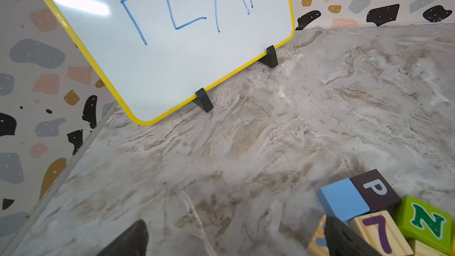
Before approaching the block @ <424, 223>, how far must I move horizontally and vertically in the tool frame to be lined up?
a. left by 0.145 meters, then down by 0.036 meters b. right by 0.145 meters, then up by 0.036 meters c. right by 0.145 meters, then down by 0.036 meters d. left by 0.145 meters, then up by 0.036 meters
c
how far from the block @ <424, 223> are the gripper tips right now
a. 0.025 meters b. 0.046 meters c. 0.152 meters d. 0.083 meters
c
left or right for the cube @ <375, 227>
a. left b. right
b
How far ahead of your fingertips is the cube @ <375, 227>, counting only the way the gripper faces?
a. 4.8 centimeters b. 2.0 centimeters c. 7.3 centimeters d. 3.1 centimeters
d
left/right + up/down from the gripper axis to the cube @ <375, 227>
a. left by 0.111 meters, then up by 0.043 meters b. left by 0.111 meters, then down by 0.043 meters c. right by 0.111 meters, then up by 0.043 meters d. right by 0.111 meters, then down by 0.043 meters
d
